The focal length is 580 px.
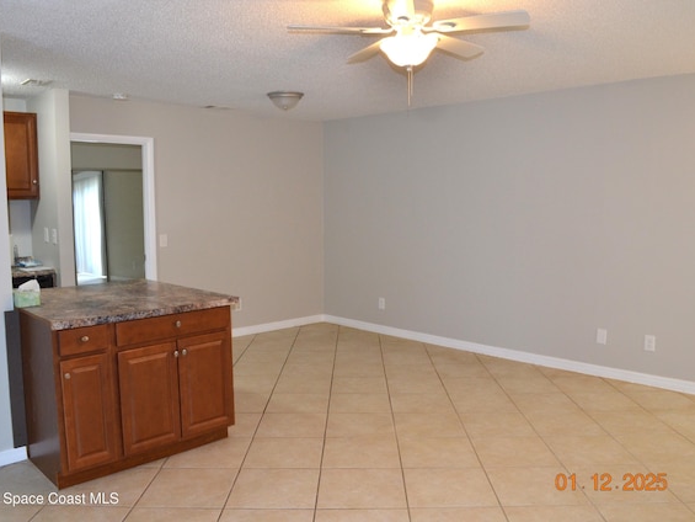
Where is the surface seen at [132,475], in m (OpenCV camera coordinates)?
(-1.10, 1.10, 2.98)

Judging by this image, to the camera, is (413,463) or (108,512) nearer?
(108,512)

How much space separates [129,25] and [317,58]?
1.12 meters

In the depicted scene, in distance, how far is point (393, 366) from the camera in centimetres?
495

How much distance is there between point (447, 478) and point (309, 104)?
11.4ft

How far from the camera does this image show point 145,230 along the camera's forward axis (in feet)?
17.6

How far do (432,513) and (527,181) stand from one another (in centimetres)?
314

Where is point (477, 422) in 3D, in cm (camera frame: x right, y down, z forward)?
(82, 102, 369)

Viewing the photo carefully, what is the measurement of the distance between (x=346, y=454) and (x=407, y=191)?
125 inches

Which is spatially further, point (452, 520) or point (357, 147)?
point (357, 147)

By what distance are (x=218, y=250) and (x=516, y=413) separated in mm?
3276

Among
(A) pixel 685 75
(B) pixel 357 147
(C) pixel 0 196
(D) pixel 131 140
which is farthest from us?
(B) pixel 357 147

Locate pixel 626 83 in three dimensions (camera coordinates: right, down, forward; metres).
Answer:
(2.07, -1.32, 4.32)

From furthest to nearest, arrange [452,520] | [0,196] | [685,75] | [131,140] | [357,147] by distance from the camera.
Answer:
[357,147] > [131,140] > [685,75] > [0,196] > [452,520]

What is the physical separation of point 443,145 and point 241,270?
2.36m

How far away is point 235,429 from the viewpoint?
3.59 metres

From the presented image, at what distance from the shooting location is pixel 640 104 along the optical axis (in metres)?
4.27

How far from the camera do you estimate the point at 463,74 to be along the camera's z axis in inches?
159

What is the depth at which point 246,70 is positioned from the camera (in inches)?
153

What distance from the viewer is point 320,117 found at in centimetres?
609

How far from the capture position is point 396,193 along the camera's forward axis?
5894 millimetres

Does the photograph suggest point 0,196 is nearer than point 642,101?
Yes

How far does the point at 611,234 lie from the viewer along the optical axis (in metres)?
4.47
